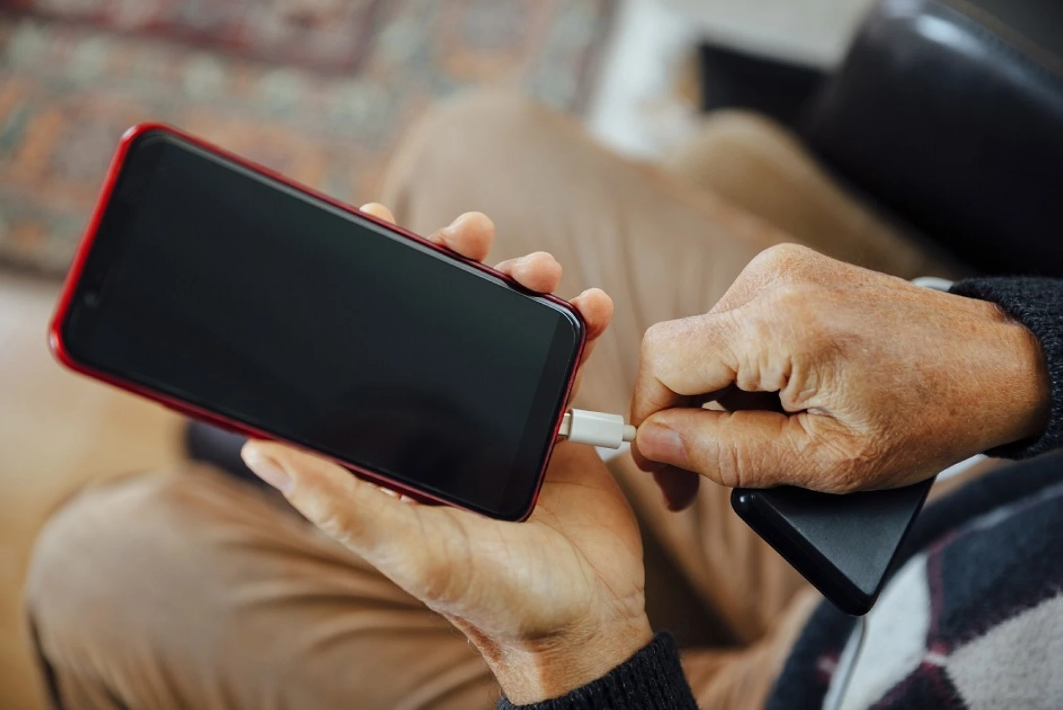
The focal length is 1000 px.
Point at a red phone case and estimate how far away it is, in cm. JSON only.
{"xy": [226, 421], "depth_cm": 29.4}
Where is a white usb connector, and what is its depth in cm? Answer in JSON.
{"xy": [595, 429], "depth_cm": 31.9}
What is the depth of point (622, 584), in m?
0.322
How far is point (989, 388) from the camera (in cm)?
30.7
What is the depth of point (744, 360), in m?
0.298
